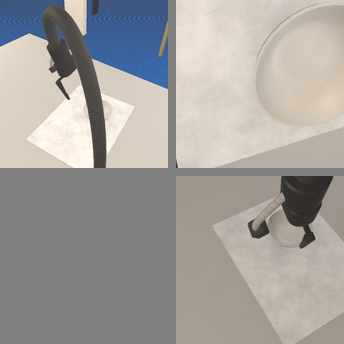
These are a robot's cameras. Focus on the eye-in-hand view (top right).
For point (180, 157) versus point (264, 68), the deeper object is point (180, 157).
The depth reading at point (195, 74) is 29.1 centimeters.
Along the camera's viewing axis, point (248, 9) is 26.8 centimeters out.
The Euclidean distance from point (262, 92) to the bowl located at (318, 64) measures 7.8 centimeters.
